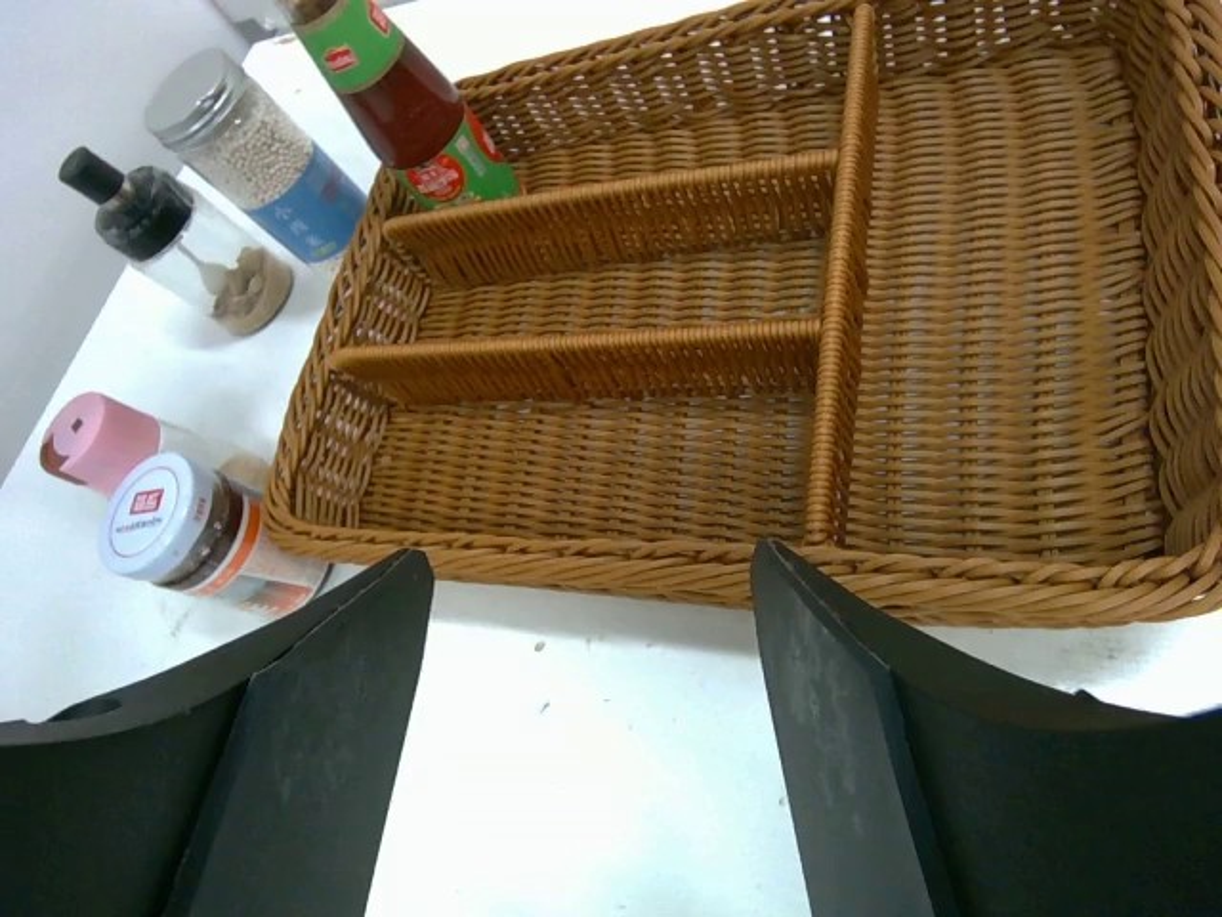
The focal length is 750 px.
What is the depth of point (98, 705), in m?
0.076
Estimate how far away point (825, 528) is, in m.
0.249
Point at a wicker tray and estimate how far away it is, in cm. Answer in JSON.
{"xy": [999, 449], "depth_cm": 28.7}
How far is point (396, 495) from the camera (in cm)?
40.2
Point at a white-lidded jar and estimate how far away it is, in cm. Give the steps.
Position in the image: (184, 530)
Endpoints: (200, 596), (234, 484)
Apparent span = √((234 − 200)² + (596 − 484)²) = 117 px
Physical span ≈ 5.5 cm
Distance from the camera = focal length × physical span ÷ apparent span = 750 × 5.5 ÷ 117 = 35.3 cm
